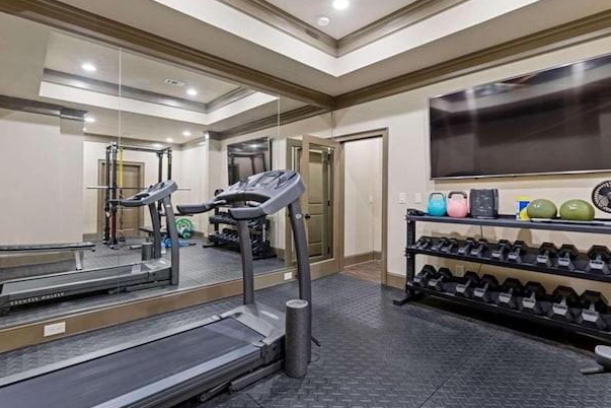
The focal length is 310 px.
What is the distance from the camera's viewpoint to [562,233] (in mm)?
2979

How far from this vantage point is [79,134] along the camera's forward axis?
3.74m

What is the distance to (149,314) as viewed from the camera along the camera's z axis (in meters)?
3.28

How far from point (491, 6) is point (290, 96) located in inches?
104

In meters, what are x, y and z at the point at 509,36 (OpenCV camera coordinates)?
(2.08, -1.71, 3.09)

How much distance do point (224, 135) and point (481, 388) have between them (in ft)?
15.7

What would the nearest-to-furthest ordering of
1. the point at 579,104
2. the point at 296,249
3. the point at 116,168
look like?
the point at 296,249, the point at 579,104, the point at 116,168

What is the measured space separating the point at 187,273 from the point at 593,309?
14.5 feet

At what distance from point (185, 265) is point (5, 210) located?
6.97ft

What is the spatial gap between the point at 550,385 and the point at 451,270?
1784 mm

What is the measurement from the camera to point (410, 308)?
3.57 m

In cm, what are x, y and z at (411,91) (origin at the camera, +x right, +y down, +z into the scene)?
(145, -152, 413)

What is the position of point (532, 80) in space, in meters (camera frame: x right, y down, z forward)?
(2.28, -1.24, 3.03)

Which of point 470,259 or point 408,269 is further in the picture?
point 408,269

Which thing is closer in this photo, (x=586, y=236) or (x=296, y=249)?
(x=296, y=249)

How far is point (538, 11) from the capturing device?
2662 mm

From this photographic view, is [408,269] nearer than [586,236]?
No

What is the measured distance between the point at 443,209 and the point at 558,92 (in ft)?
5.03

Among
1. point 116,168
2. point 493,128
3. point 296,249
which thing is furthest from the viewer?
point 116,168

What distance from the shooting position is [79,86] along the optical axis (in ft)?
12.4

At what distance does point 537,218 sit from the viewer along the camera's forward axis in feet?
8.94

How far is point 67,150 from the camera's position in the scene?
375 centimetres

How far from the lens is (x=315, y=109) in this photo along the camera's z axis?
5.16 m
